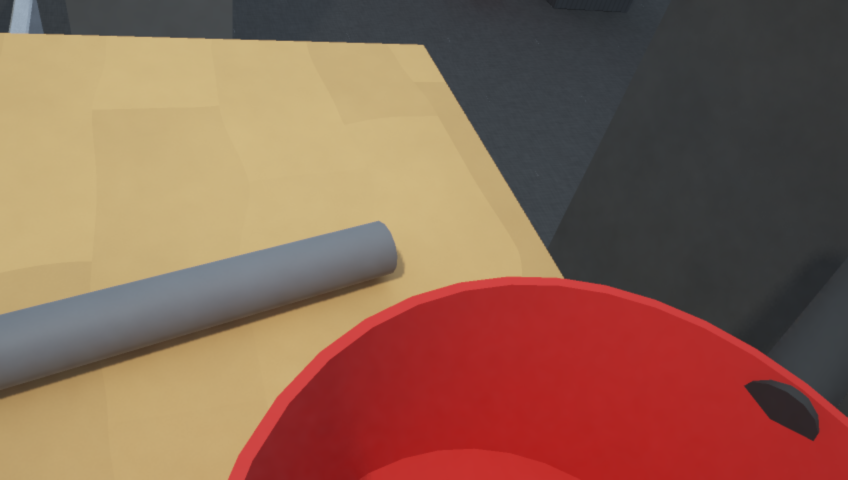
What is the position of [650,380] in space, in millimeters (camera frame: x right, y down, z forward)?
(70, 43, 199)

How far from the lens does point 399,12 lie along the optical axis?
225.0cm

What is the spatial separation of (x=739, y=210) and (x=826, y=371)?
1.077ft

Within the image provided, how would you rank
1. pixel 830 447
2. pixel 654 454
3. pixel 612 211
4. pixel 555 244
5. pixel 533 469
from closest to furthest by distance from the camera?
pixel 830 447 < pixel 654 454 < pixel 533 469 < pixel 612 211 < pixel 555 244

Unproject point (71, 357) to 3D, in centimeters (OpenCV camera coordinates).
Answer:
(-12.0, 4.0, 22.0)

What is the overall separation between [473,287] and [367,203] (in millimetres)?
166

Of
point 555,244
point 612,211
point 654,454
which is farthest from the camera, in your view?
point 555,244

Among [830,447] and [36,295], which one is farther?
[36,295]

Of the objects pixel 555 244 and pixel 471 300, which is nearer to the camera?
pixel 471 300

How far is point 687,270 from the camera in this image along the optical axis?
52.8 cm

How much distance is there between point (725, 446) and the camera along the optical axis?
0.195 m

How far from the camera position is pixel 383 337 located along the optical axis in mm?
163

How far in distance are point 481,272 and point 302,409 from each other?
0.575 ft

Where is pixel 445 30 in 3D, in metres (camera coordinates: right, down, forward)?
(0.074, -0.724, 2.228)

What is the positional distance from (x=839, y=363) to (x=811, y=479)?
0.108ft

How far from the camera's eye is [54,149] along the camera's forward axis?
309mm

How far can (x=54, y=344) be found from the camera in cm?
21.5

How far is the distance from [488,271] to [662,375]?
127 millimetres

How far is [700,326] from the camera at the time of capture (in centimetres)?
18.0

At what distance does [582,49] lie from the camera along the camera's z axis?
7.724 feet

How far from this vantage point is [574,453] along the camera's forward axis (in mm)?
233

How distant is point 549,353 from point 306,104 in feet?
0.782

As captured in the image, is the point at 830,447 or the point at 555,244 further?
the point at 555,244
